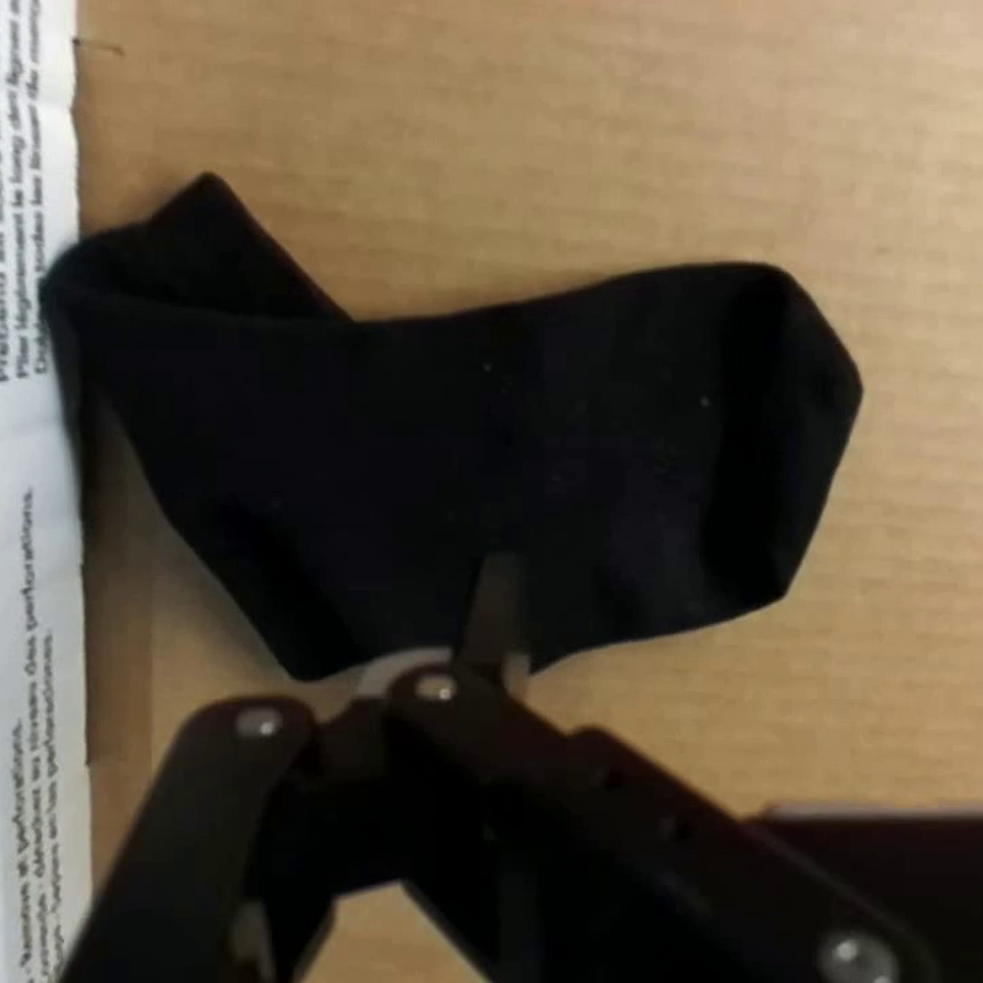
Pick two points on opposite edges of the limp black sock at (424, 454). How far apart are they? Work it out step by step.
True size: about 14.8 cm
Edge pixels: (111, 404), (818, 518)
Size in pixels = sqrt((818 - 111)^2 + (518 - 404)^2) = 716 px
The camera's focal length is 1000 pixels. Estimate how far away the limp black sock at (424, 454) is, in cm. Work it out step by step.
Depth = focal length * true size / size in pixels = 1000 * 14.8 / 716 = 20.7 cm
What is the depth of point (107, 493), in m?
0.211
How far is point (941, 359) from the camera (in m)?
0.227
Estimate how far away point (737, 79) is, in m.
0.206
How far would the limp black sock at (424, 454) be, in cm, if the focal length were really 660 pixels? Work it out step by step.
Depth = focal length * true size / size in pixels = 660 * 14.8 / 716 = 13.6 cm
